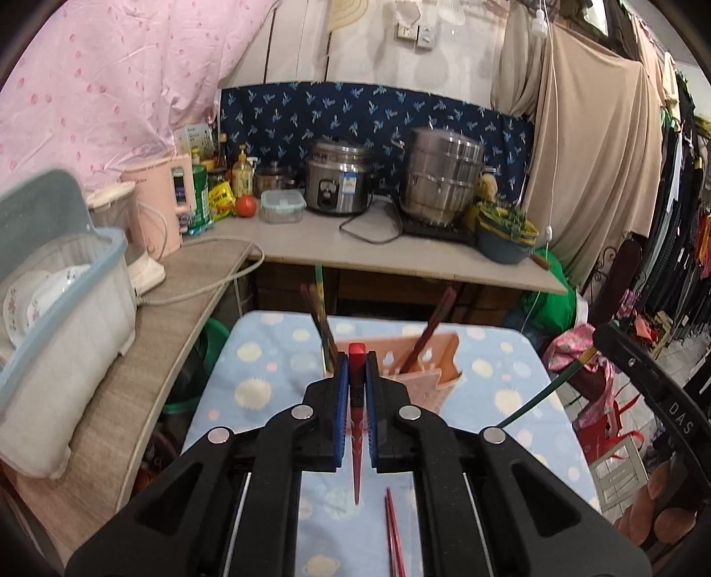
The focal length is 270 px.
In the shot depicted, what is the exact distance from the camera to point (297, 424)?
6.8 centimetres

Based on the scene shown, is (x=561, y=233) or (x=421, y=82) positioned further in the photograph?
(x=561, y=233)

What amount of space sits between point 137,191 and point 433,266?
2.651 ft

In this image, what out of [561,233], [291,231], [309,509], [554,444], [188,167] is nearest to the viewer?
[309,509]

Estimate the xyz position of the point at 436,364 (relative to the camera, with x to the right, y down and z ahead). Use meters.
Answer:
(0.122, 0.118, 0.397)

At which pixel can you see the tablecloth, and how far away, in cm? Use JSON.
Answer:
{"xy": [248, 369], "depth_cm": 44.3}

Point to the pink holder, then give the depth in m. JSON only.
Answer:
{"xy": [438, 371], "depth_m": 0.305}

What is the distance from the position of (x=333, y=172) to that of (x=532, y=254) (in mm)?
838

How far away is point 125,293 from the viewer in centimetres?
30.6

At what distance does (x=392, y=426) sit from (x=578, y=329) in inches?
50.69

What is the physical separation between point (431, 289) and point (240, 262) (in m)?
0.61

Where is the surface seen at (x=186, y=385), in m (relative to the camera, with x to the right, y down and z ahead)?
(-0.429, 0.246, 0.562)

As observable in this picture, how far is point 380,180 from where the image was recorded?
1199 millimetres

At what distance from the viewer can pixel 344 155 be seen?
0.86m

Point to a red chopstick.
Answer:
(356,440)

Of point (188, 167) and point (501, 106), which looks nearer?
point (188, 167)

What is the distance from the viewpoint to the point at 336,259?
0.72m

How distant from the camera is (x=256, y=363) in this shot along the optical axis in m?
0.46

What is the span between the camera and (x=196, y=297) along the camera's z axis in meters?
0.48

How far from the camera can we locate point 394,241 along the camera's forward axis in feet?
2.83
